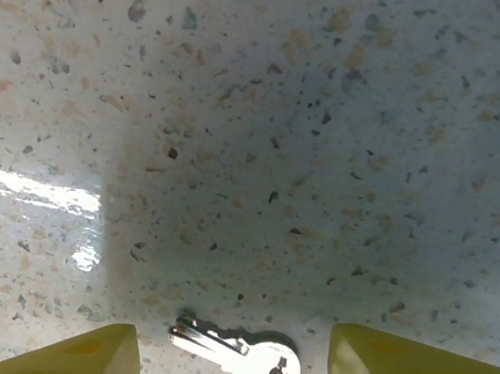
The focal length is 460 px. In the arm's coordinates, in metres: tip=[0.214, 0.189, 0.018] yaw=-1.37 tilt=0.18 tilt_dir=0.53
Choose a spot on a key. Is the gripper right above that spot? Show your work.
Key: at (250, 361)
Where the gripper would land: (235, 318)
Offset right in the picture ≈ 0.004 m
Offset up in the picture ≈ -0.012 m
Picture right, in the arm's axes = (cos(yaw), sin(yaw)) = (cos(-1.37), sin(-1.37)) = (0.199, -0.980)
Picture up, in the arm's axes = (-sin(yaw), cos(yaw)) = (0.980, 0.199)
Move = offset right × picture right + offset up × picture up = 0.004 × (0.199, -0.980) + (-0.012) × (0.980, 0.199) = (-0.011, -0.006) m
Target = tip + move = (0.214, 0.189) + (-0.011, -0.006) = (0.203, 0.183) m
Length of the move = √((-0.011)² + (-0.006)²) = 0.013 m
Lined up (within 0.02 m)? 0.013 < 0.02, so yes
